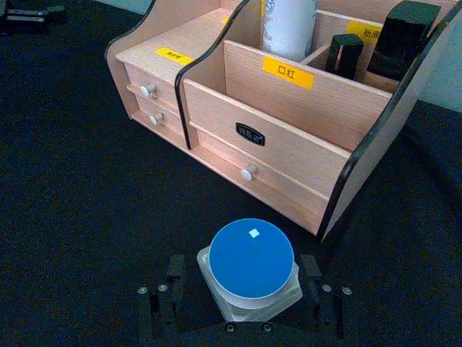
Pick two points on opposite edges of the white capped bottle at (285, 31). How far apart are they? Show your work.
True span ≈ 4.5 cm
Edges: (261, 31), (312, 31)
Span in pixels = 312 − 261 = 51 px
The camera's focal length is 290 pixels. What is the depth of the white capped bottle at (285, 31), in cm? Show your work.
Distance = focal length × true span ÷ span in pixels = 290 × 4.5 ÷ 51 = 25.6 cm
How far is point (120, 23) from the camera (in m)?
0.586
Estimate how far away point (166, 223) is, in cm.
26.2
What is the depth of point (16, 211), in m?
0.281
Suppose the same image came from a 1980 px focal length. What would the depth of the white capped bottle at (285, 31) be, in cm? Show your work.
Distance = focal length × true span ÷ span in pixels = 1980 × 4.5 ÷ 51 = 174.7 cm
